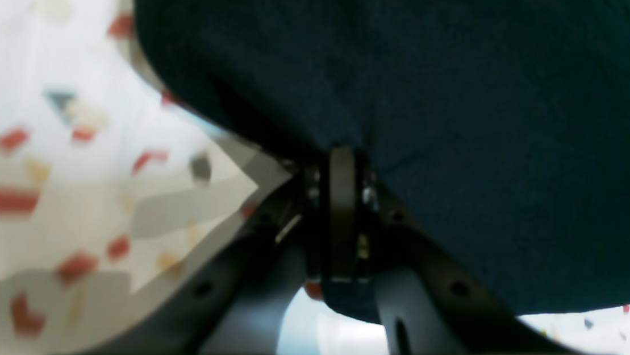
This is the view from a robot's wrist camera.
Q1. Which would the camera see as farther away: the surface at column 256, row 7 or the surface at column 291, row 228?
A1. The surface at column 256, row 7.

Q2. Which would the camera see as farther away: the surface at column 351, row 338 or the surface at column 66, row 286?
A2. The surface at column 351, row 338.

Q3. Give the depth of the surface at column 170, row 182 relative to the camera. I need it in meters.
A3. 0.110 meters.

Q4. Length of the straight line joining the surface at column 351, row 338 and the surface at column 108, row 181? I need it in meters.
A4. 0.106 meters.

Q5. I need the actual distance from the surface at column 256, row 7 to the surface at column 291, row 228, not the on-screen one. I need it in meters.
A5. 0.082 meters.

